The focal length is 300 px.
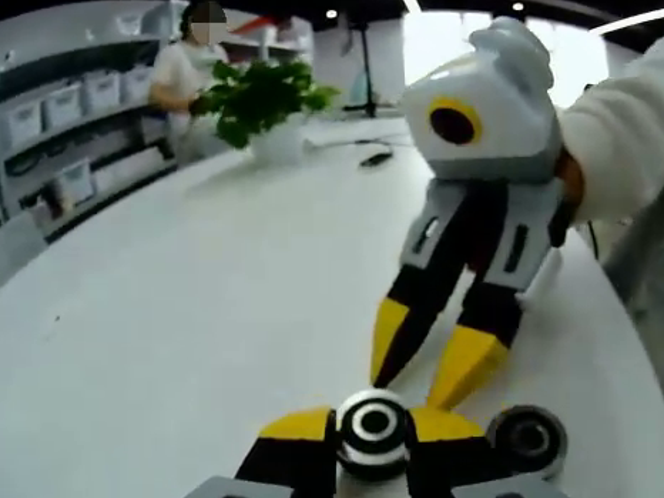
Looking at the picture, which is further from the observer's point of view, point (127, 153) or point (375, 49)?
point (375, 49)

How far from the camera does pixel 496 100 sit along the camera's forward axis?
0.346ft

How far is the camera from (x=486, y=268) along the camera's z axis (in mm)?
127

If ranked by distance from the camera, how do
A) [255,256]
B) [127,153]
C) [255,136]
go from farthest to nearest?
1. [127,153]
2. [255,136]
3. [255,256]

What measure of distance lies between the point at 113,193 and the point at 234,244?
2.122 meters

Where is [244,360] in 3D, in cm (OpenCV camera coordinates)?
(-6.0, 7.3, 18.8)

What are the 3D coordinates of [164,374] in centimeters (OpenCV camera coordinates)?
(-12.2, 8.6, 18.0)

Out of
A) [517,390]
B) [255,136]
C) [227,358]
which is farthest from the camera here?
[255,136]

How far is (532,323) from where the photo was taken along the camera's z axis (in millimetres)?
173

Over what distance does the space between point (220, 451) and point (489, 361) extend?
14.3 cm

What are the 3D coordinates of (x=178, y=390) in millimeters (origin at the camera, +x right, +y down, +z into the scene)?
(-104, 90, 167)

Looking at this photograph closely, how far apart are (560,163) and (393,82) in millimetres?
5309

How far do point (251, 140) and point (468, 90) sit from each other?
28.28 inches

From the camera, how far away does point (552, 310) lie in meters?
0.179

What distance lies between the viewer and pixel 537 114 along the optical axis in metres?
0.105

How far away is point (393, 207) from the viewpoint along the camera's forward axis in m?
0.388

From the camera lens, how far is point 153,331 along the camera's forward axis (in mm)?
224

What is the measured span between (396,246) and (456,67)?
19.9 cm

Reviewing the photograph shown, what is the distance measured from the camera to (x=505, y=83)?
0.102m

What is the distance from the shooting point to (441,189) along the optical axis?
0.576 ft

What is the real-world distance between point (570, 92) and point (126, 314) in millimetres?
5728

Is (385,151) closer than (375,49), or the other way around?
(385,151)

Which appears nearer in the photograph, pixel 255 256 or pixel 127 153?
pixel 255 256
